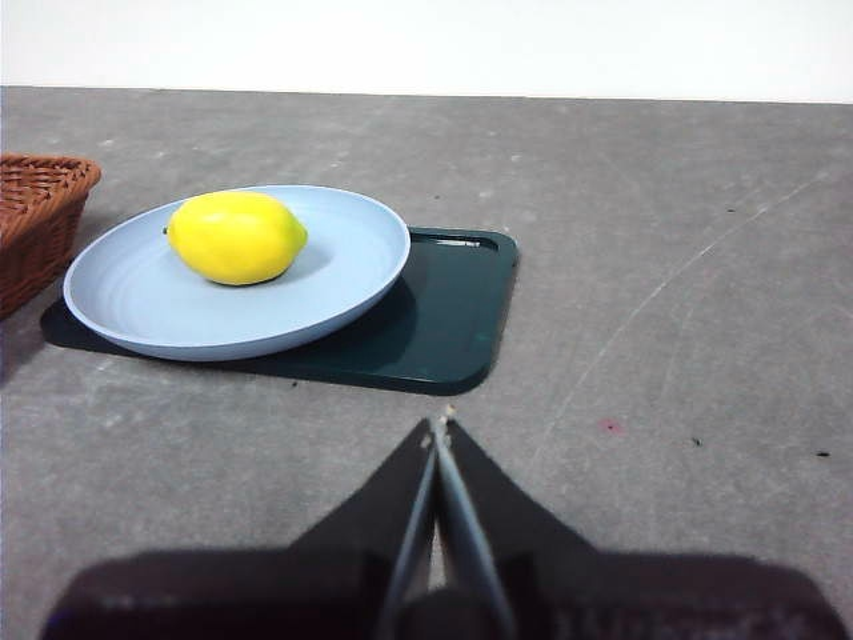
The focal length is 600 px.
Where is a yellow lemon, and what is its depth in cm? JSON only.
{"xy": [236, 239], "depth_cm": 34.2}
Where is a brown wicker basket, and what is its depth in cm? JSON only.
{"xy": [33, 220], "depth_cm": 34.4}
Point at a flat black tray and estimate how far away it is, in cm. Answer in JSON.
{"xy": [447, 322], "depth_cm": 34.3}
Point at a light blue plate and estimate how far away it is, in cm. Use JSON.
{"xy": [361, 260], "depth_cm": 38.6}
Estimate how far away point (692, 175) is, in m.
0.506
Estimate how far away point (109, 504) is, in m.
0.253
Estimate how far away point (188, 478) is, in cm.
26.4
